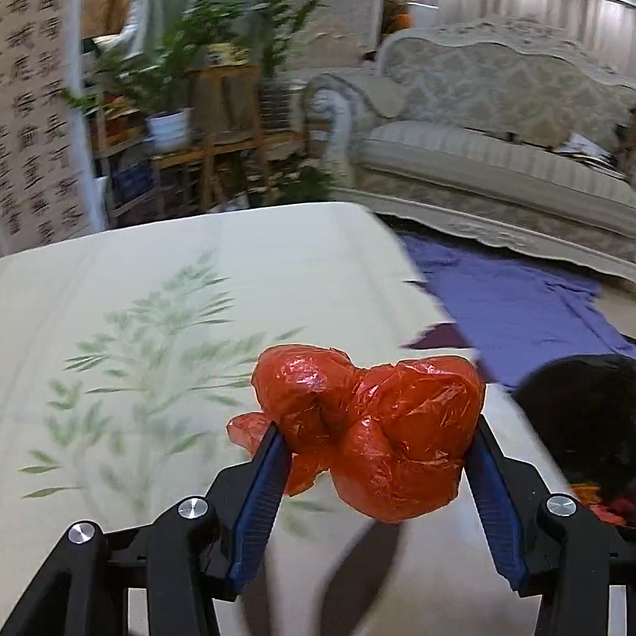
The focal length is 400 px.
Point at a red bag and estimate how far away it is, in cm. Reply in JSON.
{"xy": [371, 428], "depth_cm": 10.5}
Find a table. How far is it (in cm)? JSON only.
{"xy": [110, 310], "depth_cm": 27.1}
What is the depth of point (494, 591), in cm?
14.4
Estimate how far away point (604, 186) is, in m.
1.35
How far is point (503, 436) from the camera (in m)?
0.21
